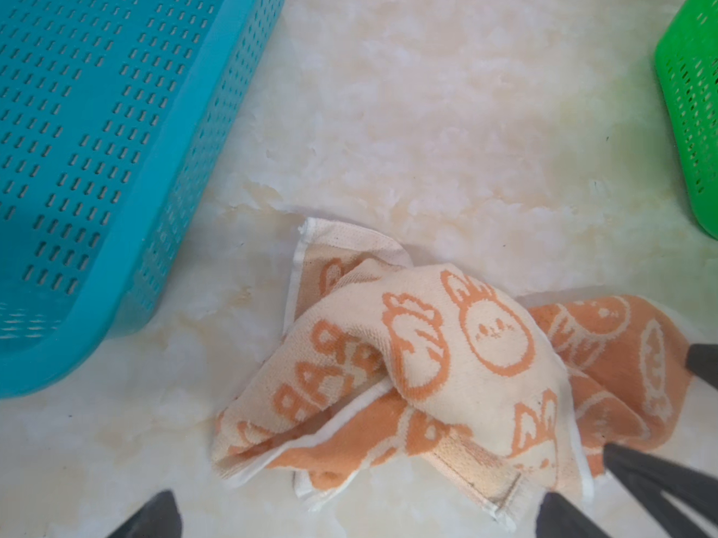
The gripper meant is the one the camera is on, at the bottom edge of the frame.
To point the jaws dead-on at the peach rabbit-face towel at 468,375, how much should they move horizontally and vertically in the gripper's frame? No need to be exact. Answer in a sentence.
It's 6 cm right and 2 cm down in the gripper's frame.
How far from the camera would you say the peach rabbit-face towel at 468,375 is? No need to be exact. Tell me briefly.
Approximately 18 cm.
